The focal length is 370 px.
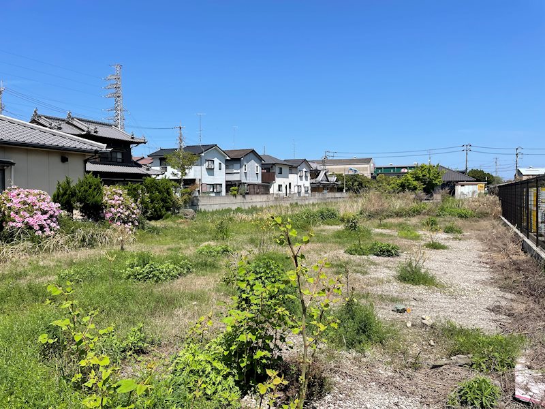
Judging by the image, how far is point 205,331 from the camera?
3.59m

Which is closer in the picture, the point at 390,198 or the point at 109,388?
the point at 109,388

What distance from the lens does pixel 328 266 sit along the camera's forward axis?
2.16 m

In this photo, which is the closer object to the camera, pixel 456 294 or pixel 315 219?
pixel 456 294

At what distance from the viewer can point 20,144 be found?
32.9 ft

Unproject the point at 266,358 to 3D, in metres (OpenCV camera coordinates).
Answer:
(-0.05, 1.10, 2.62)

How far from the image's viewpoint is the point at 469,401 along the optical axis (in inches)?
97.7

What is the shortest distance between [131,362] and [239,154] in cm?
3497

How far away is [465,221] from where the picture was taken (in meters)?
15.8

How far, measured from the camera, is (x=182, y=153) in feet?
90.1

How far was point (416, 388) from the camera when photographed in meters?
2.75

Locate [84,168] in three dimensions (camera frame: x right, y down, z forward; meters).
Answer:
(-6.38, -1.22, 12.54)

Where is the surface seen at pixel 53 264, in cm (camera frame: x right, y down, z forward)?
(-383, 105, 644)

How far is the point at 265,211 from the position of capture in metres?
16.5

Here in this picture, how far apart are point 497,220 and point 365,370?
565 inches

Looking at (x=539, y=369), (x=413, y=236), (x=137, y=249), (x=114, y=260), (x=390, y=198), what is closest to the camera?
(x=539, y=369)

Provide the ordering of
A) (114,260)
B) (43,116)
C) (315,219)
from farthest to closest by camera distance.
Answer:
(43,116)
(315,219)
(114,260)

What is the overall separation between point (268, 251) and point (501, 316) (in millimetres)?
4513

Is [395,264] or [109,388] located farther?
[395,264]

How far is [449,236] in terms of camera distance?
11.8 metres

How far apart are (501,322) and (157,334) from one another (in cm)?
367

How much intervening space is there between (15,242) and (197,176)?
2560 cm

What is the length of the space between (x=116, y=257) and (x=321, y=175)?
48.9 m
